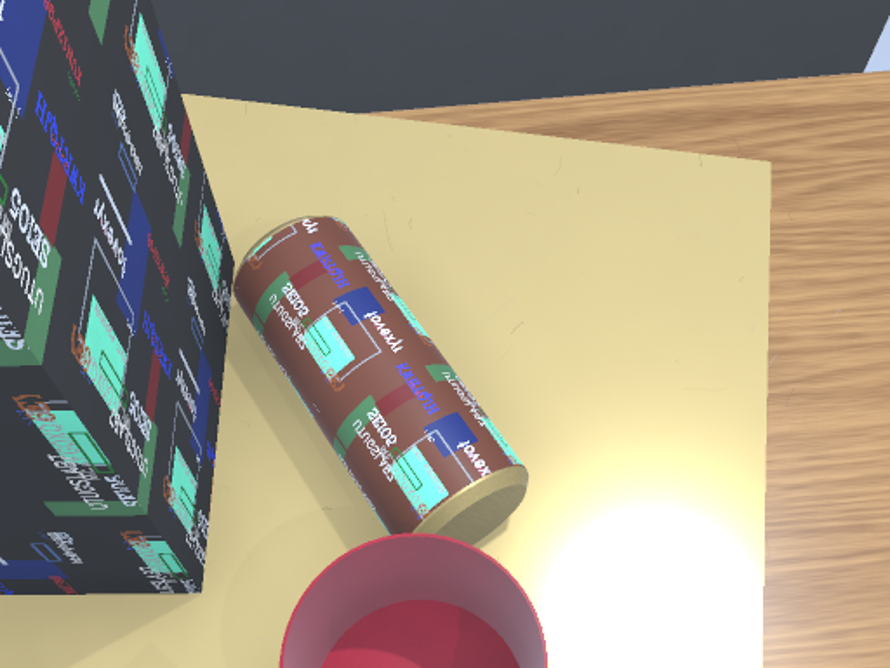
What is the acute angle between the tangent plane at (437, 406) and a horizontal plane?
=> 18°.
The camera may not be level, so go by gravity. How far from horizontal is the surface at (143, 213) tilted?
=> 90°.
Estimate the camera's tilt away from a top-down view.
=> 29°.
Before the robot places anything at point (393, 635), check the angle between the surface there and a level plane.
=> 0°.
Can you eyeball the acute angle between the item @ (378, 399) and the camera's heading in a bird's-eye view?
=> 32°.
